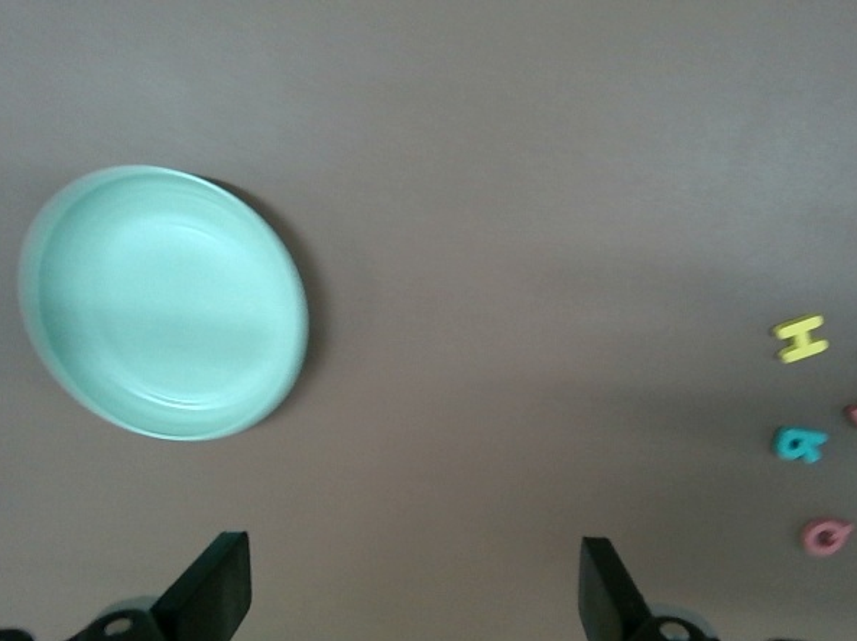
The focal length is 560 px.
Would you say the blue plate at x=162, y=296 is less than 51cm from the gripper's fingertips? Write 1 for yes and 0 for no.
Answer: 1
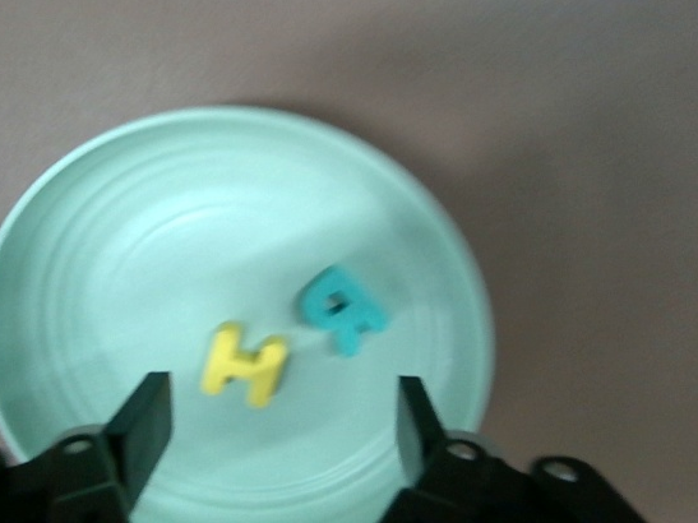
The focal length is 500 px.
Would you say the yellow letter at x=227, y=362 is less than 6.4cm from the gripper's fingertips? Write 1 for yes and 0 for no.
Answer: 1
